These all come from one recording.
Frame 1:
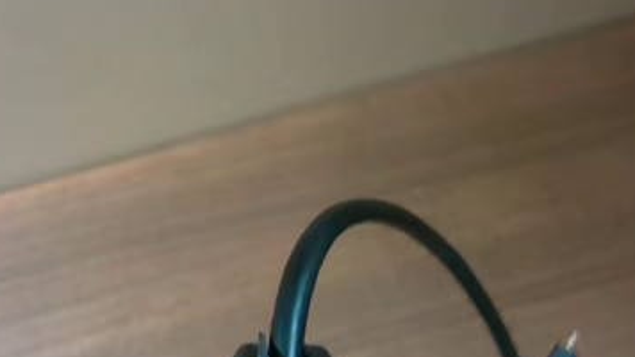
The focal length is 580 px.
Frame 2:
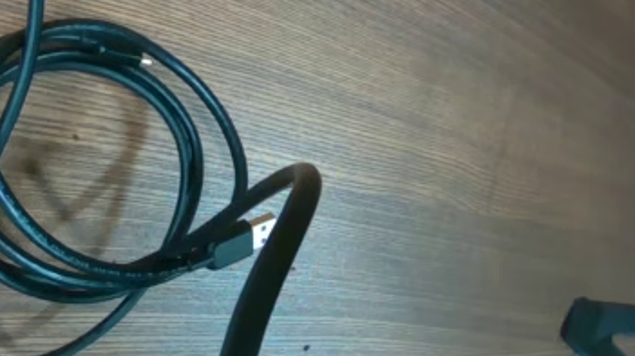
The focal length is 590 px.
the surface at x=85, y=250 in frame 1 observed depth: 0.465 m
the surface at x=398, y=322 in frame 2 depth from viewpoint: 0.431 m
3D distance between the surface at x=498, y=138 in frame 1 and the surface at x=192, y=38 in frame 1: 0.277 m
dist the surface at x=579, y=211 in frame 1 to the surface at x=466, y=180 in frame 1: 0.087 m
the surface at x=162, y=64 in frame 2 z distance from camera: 0.277 m
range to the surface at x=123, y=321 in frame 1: 0.423 m
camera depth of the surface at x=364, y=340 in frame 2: 0.409 m
